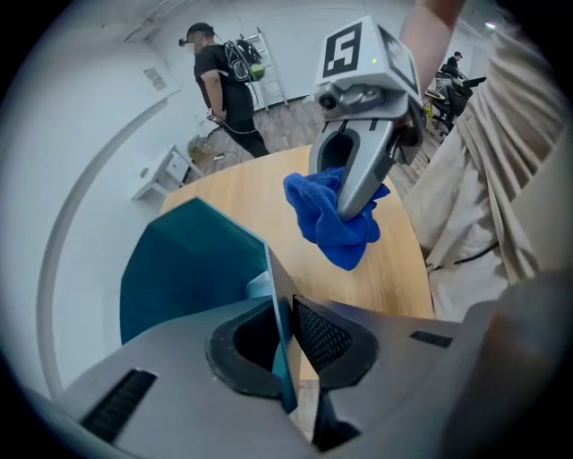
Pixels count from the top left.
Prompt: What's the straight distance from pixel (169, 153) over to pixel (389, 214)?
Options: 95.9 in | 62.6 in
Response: 95.9 in

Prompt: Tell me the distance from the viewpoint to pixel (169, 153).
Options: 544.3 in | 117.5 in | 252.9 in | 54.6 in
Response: 54.6 in

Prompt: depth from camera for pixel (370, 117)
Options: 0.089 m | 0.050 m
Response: 0.089 m

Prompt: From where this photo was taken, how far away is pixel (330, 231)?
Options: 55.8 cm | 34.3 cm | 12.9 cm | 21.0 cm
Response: 12.9 cm

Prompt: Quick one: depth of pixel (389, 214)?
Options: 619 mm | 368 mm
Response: 368 mm

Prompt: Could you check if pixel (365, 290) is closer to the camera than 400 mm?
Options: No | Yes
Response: Yes

